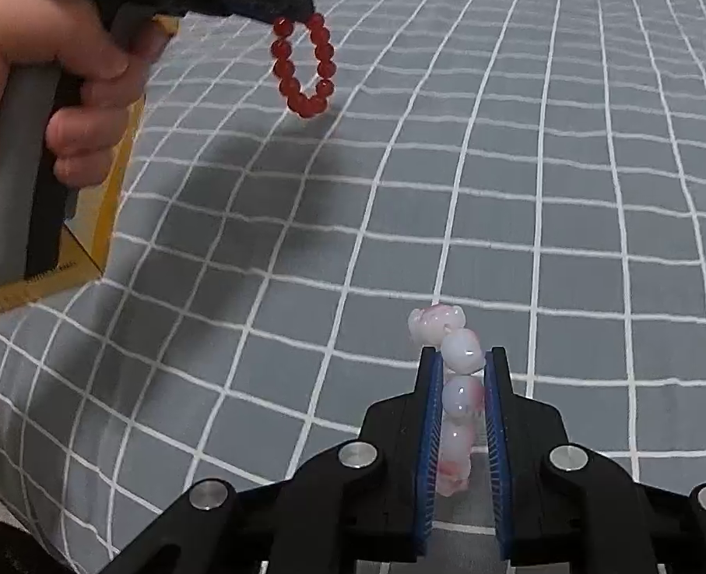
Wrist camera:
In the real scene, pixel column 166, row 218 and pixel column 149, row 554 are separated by 28.3 cm, point to point.
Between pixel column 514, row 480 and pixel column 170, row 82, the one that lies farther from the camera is pixel column 170, row 82.
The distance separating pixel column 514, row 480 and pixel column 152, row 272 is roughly 27.0 cm.
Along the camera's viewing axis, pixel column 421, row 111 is 33.1 cm out.
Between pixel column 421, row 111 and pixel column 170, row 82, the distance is 27.1 cm.
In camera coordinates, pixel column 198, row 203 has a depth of 31.7 cm.
